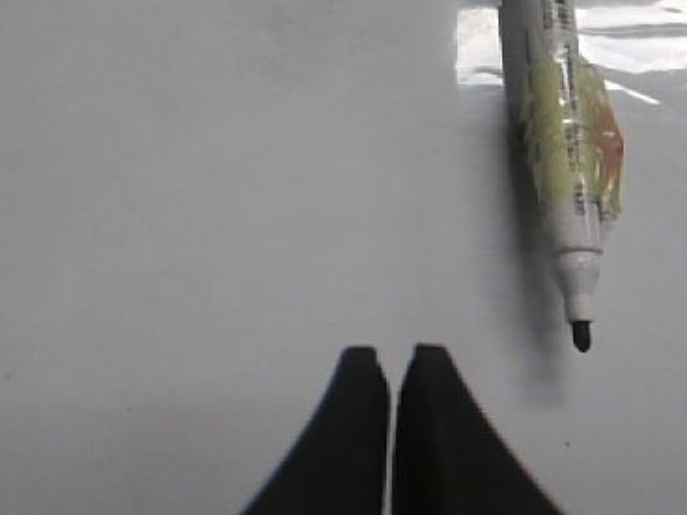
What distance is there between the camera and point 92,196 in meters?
0.277

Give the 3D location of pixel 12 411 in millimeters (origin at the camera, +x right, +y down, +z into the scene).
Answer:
(-90, 41, 265)

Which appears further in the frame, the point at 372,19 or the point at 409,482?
the point at 372,19

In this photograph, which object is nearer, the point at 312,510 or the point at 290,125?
the point at 312,510

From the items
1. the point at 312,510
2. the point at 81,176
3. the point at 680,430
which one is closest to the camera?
the point at 312,510

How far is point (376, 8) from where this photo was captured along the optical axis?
287mm

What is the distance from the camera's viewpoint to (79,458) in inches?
10.30

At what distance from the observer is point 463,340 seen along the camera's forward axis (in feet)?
0.862

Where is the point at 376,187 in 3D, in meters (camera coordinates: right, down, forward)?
(0.010, -0.021, 0.274)

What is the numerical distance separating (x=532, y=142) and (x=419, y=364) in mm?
159

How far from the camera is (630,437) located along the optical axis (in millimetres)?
254

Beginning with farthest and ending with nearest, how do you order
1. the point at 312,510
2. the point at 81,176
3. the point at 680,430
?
the point at 81,176, the point at 680,430, the point at 312,510

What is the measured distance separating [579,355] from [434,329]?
41mm

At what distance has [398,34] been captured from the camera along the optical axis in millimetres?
285

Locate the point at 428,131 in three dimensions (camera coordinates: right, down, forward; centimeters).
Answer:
(2.6, -3.8, 27.7)

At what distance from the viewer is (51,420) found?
26.4 centimetres

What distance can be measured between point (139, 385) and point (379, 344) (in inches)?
2.65

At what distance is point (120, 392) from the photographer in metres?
0.265

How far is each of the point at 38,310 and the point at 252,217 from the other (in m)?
0.065

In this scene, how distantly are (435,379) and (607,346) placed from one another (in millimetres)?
169

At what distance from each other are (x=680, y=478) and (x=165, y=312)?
0.486 ft

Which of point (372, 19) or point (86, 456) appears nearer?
point (86, 456)

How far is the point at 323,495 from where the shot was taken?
82mm
